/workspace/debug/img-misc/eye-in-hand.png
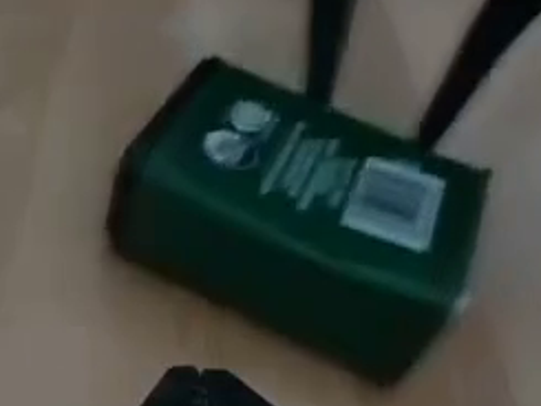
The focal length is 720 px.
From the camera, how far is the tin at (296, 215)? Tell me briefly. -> 16.7cm.
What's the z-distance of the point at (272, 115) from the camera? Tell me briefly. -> It's roughly 19.3cm from the lens.
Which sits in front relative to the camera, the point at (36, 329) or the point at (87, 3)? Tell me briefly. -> The point at (36, 329) sits closer.
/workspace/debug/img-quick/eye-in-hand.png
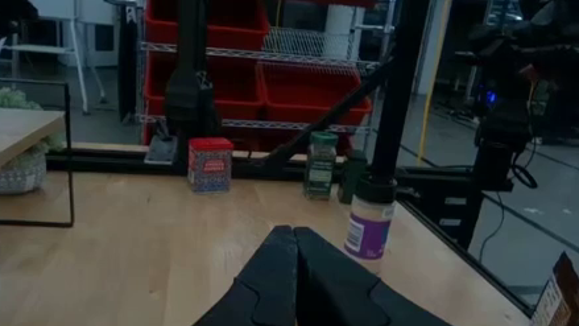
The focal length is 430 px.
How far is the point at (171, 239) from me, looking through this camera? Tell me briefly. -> Roughly 52.4cm from the viewpoint.
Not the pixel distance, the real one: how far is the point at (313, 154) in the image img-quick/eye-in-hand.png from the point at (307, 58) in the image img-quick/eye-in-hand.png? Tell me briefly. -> About 152.6cm apart.
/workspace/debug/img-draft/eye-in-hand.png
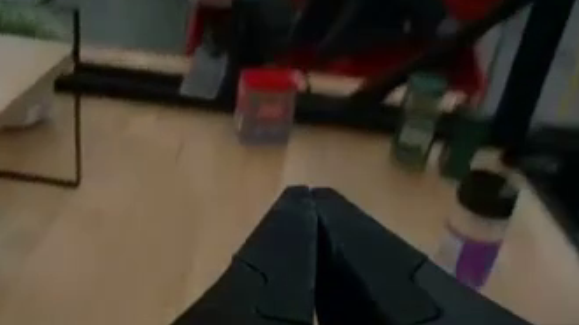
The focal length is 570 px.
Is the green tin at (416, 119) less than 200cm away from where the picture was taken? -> Yes
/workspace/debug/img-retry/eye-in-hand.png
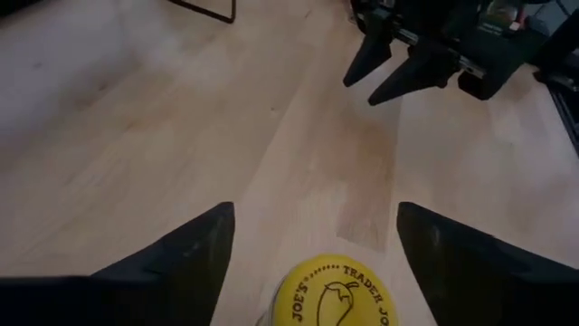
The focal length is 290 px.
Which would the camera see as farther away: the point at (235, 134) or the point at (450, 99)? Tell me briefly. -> I'd go with the point at (450, 99).
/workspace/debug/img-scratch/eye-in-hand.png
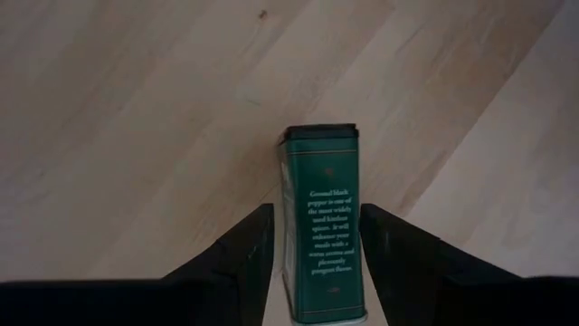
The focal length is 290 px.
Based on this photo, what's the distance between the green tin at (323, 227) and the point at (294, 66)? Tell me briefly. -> 10.4cm
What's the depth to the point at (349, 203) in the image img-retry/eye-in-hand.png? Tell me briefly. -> It's 27.0cm away.
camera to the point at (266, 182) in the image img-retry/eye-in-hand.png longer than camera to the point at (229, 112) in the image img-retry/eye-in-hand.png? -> No
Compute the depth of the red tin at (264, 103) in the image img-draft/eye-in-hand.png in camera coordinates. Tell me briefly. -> Approximately 65.8cm.
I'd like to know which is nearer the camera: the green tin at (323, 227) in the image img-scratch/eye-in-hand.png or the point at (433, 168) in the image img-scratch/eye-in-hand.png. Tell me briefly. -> Should be the green tin at (323, 227) in the image img-scratch/eye-in-hand.png.
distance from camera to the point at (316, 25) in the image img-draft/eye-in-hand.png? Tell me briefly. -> The depth is 54.0cm.
